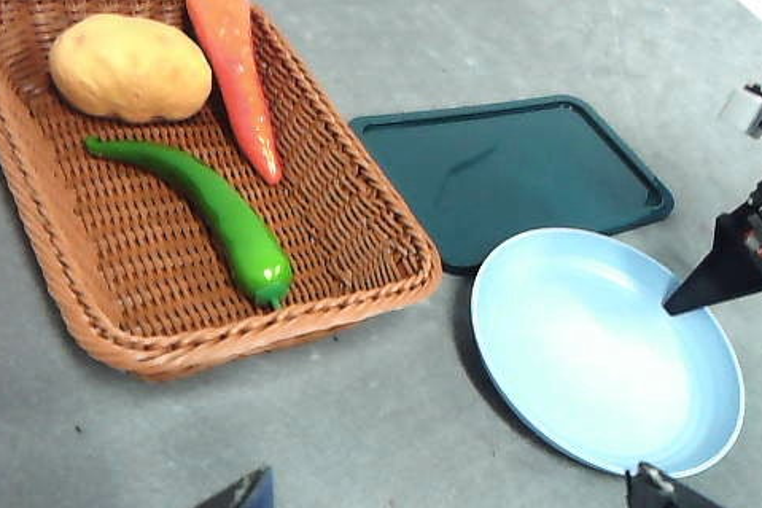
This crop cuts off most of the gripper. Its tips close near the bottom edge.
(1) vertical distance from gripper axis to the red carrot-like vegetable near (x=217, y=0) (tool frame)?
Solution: 4.5 inches up
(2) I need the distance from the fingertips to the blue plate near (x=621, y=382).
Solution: 15.0 inches
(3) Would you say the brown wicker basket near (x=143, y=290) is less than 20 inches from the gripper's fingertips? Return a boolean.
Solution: True
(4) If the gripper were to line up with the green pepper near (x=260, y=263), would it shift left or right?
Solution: Left
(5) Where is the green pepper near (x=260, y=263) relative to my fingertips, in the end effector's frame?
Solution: 4.2 inches left / 1.0 inches down / 10.7 inches forward
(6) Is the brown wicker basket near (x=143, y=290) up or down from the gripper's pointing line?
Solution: Down
